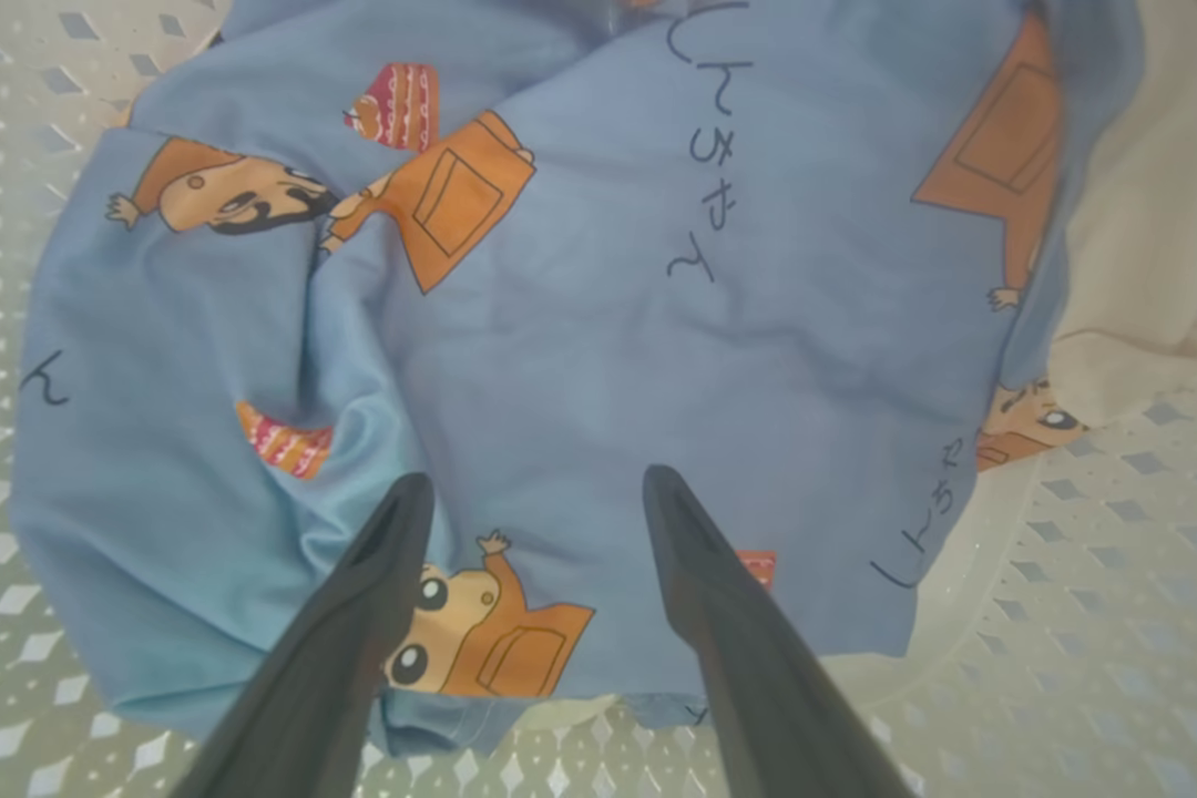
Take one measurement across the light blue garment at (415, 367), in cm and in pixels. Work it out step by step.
True size ~ 22.2 cm
Edge pixels: (23, 367), (1043, 367)
Apparent size = 1043 - 23 = 1020 px
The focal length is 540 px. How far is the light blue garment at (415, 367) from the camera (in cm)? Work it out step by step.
Distance = focal length * true size / apparent size = 540 * 22.2 / 1020 = 11.8 cm
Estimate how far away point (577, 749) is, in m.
0.138
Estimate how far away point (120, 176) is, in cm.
11.3
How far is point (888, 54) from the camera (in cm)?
10.0
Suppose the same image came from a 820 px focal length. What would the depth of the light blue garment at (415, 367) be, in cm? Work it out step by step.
Distance = focal length * true size / apparent size = 820 * 22.2 / 1020 = 17.8 cm
